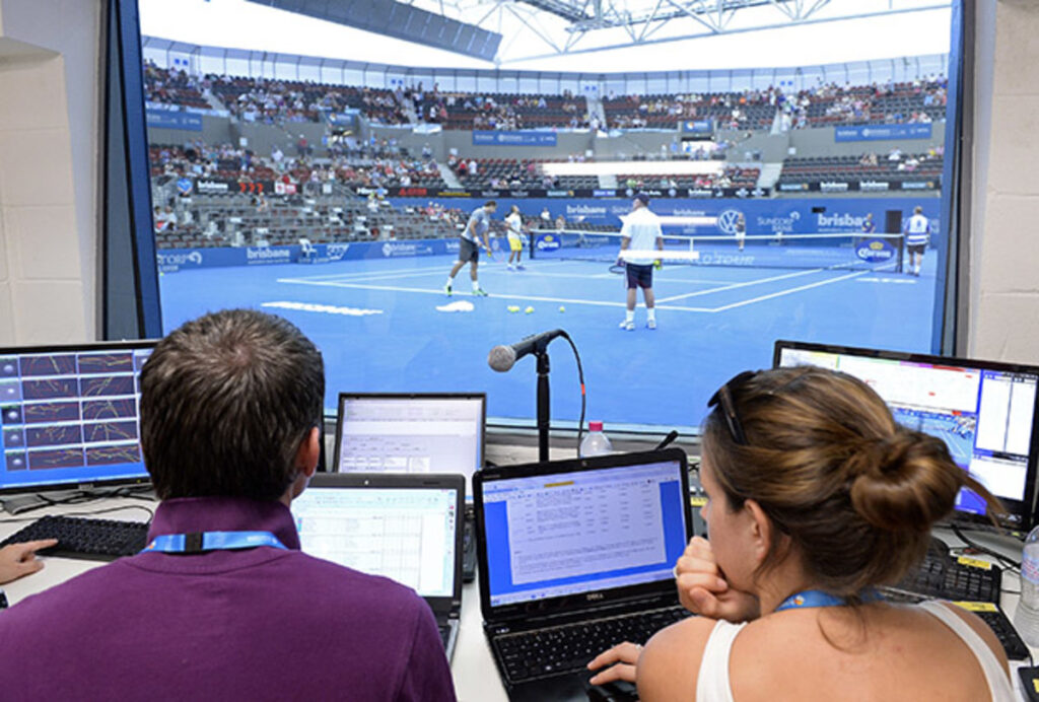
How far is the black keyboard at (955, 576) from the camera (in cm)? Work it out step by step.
Opposite edges: (894, 587), (1000, 600)
True size: about 23.3 cm
Size in pixels = sqrt((1000 - 894)^2 + (600 - 587)^2) = 107 px
Focal length: about 750 px
Distance = focal length * true size / size in pixels = 750 * 23.3 / 107 = 163.3 cm
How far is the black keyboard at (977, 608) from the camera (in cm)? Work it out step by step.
Opposite edges: (889, 588), (1031, 658)
True size: about 30.9 cm
Size in pixels = sqrt((1031 - 889)^2 + (658 - 588)^2) = 158 px
Distance = focal length * true size / size in pixels = 750 * 30.9 / 158 = 146.7 cm
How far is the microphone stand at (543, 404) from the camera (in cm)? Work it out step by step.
Opposite edges: (543, 348), (543, 461)
True size: about 30.4 cm
Size in pixels = 461 - 348 = 113 px
Distance = focal length * true size / size in pixels = 750 * 30.4 / 113 = 201.8 cm
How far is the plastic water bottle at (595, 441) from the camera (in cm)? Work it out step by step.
Opposite edges: (595, 420), (595, 456)
True size: about 10.9 cm
Size in pixels = 456 - 420 = 36 px
Distance = focal length * true size / size in pixels = 750 * 10.9 / 36 = 227.1 cm
